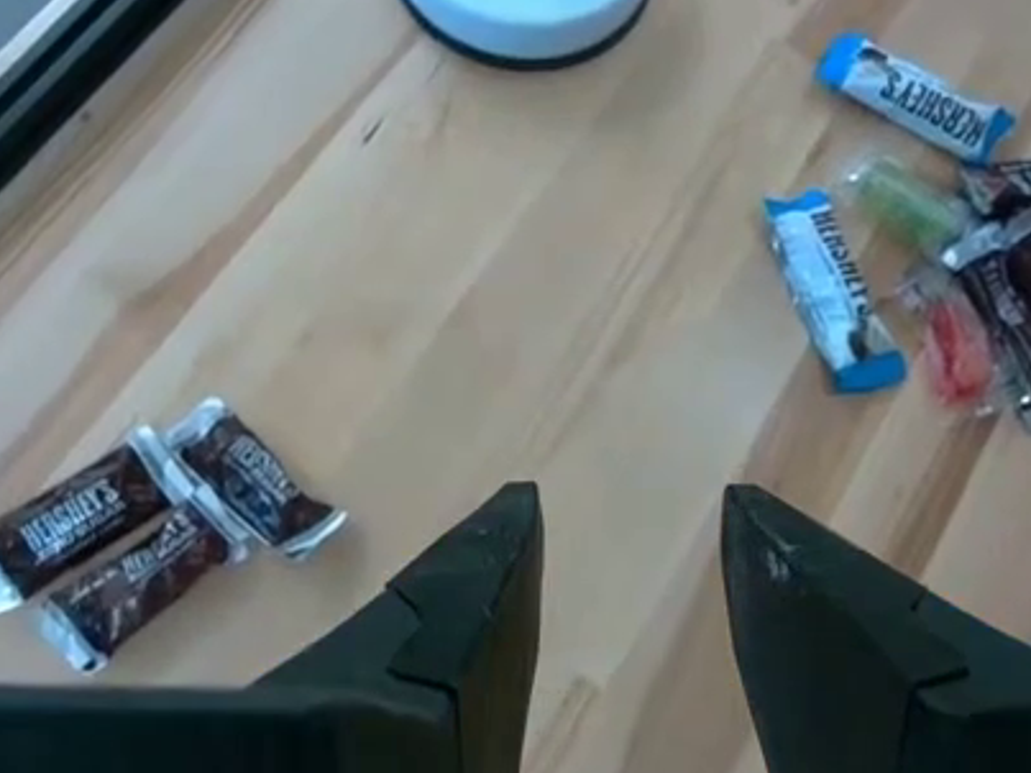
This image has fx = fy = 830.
The blue wrapper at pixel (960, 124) is the target. Which way does the dark brown candy at pixel (103, 607) have to move in the image to reach it, right or left?
[1] right [2] left
[1] right
quick one: does the brown-wrapped candy at pixel (221, 451) move right or left to get to the blue wrapper?
[1] right [2] left
[1] right
Does the blue wrapper have a width smaller than 2 in?
[1] No [2] Yes
[2] Yes
Is the dark brown candy at pixel (103, 607) narrow enough relative to a 2 in gripper opening?
[1] No [2] Yes
[2] Yes
